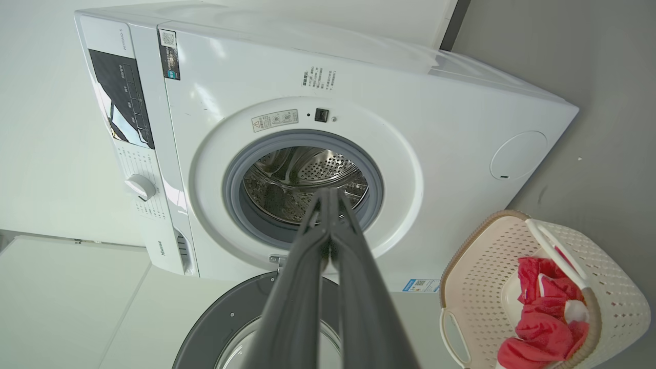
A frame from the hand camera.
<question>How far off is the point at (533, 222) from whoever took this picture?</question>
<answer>around 37.7 centimetres</answer>
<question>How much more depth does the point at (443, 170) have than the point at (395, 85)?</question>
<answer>around 10.6 centimetres</answer>
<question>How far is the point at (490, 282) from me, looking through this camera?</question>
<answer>around 57.5 centimetres</answer>
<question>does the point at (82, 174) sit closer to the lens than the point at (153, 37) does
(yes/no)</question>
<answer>no</answer>
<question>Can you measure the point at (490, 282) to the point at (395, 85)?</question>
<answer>around 50.1 centimetres</answer>
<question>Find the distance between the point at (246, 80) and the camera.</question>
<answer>around 37.9 centimetres</answer>
